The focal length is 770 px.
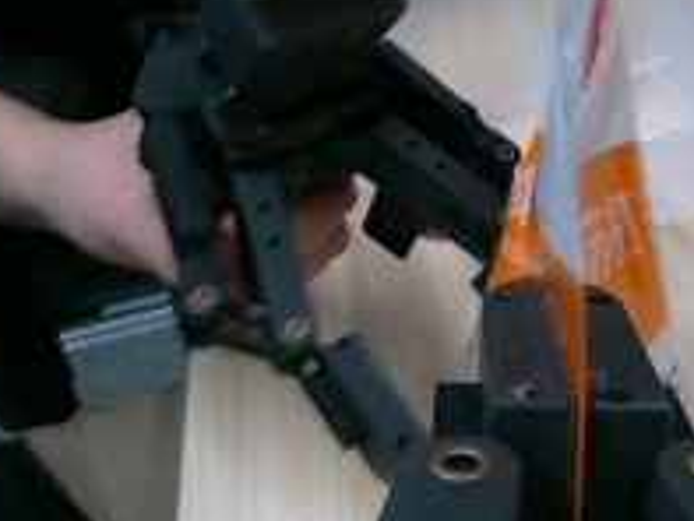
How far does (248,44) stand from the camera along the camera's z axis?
7.35 inches

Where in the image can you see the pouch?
(600, 212)

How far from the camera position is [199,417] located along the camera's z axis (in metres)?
0.307

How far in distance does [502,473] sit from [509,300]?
0.039 metres

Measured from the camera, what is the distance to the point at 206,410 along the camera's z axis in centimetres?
30.8

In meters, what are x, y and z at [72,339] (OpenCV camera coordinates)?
(-0.458, 0.136, 1.382)

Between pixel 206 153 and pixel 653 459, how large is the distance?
16.2 centimetres

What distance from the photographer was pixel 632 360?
0.080 metres

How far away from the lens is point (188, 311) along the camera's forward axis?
0.183 meters

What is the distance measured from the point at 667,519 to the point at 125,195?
21.4 centimetres

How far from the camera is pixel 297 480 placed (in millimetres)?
271

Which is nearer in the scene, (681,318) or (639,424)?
(639,424)

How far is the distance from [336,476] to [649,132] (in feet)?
0.748

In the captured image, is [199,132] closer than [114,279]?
Yes

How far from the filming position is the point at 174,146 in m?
0.204

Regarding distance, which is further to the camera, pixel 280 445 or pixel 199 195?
pixel 280 445

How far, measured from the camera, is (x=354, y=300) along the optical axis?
33.3 centimetres

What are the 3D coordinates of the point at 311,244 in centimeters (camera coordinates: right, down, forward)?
(-1.0, -0.5, 24.5)
